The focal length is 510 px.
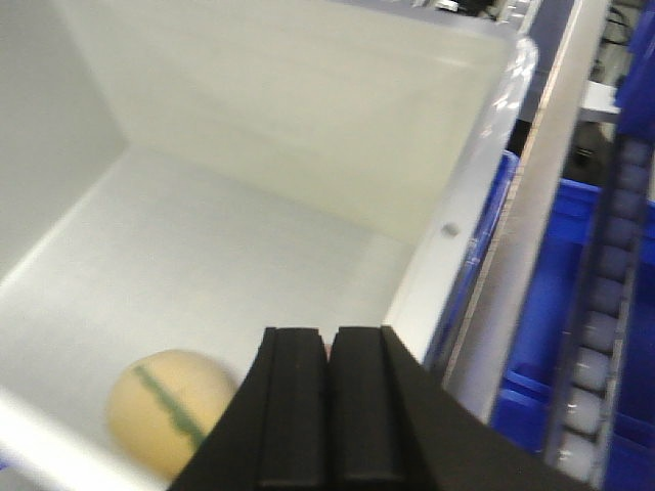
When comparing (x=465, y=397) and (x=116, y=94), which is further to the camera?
(x=116, y=94)

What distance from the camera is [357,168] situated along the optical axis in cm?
40.0

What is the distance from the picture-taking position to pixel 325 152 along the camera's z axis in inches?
15.87

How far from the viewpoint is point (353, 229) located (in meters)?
0.457

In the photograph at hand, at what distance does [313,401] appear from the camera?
0.281 feet

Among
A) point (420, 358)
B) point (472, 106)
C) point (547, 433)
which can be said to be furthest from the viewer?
point (547, 433)

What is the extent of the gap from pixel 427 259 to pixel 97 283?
1.100 feet

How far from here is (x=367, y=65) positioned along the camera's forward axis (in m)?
0.323

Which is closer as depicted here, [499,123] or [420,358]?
[420,358]

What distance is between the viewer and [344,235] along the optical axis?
1.493 ft

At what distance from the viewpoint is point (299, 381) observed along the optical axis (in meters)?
0.091

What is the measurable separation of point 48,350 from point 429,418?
16.58 inches

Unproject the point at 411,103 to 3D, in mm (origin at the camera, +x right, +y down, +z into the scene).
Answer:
(54, -82, 329)

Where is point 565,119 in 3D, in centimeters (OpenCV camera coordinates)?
(25.5, -12.1, 55.1)

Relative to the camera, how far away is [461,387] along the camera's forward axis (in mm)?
388

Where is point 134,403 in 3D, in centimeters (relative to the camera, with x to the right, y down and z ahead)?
(-13.3, 11.8, 35.2)

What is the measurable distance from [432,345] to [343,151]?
223mm

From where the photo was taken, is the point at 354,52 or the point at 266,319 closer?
the point at 354,52

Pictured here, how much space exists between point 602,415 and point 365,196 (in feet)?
0.789

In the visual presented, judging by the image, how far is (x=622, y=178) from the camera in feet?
1.645

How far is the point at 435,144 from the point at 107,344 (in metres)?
0.301

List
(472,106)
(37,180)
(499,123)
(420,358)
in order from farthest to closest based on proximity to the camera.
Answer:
1. (37,180)
2. (472,106)
3. (499,123)
4. (420,358)

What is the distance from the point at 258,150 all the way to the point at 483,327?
0.786ft
